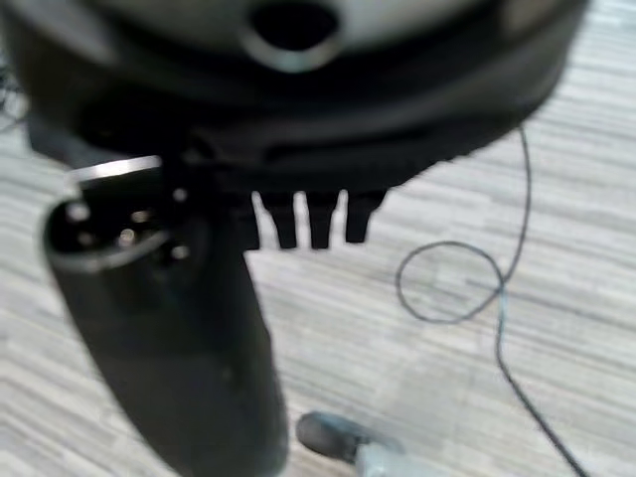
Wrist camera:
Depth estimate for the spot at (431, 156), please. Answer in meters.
roughly 0.062 m
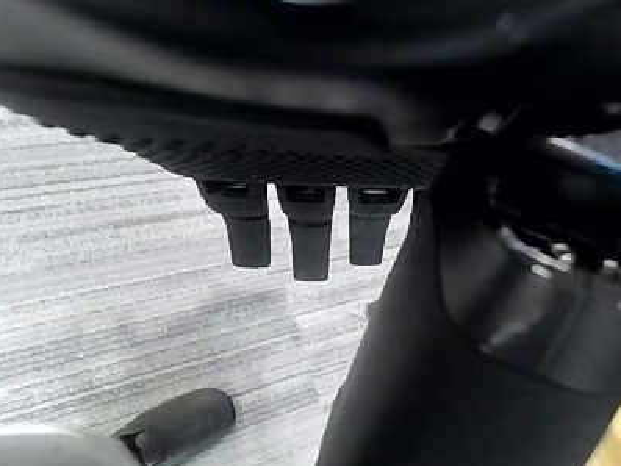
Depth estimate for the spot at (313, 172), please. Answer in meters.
roughly 0.083 m
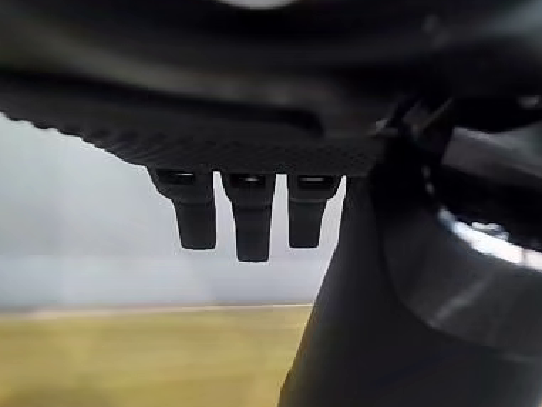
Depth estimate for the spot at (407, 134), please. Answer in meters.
roughly 0.061 m
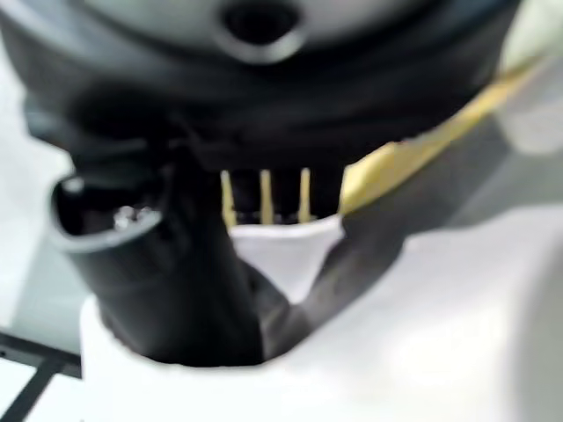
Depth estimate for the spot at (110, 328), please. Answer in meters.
roughly 0.067 m
